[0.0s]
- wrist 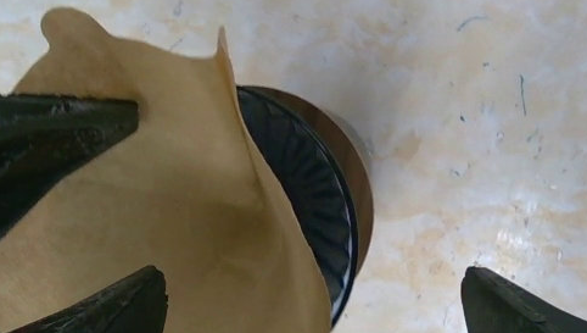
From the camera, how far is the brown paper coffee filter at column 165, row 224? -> 0.173 meters
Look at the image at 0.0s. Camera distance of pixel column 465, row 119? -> 0.326 meters
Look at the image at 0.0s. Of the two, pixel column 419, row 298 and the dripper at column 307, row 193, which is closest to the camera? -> the dripper at column 307, row 193
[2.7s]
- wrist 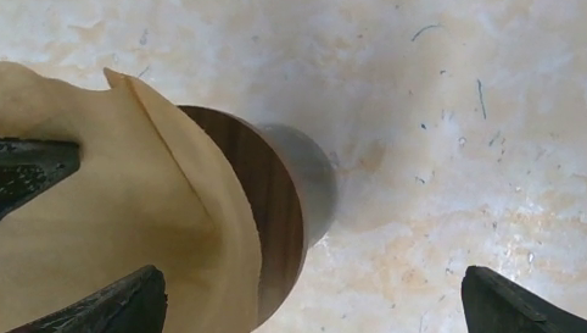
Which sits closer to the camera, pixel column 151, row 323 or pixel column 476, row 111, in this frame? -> pixel column 151, row 323
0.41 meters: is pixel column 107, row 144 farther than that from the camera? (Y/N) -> N
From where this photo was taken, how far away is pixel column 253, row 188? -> 0.208 meters
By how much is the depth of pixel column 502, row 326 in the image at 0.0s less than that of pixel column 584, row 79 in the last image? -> 0.196 meters
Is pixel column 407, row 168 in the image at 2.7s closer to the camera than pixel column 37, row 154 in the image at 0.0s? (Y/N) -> N
